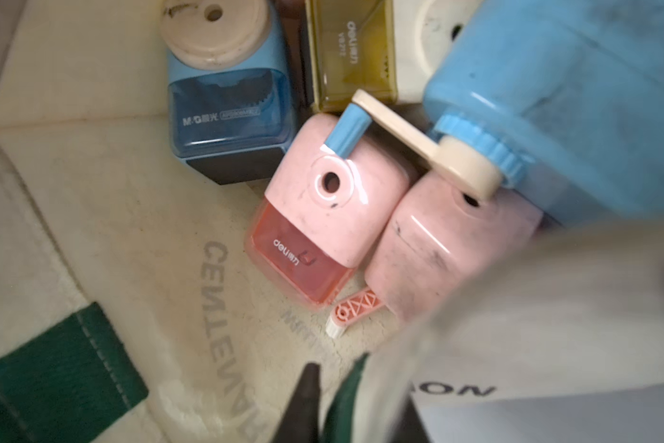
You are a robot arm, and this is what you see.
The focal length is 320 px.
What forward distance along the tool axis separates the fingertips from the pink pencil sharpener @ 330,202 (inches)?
approx. 1.8 inches

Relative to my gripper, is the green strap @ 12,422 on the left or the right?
left

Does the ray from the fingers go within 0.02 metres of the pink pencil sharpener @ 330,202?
no

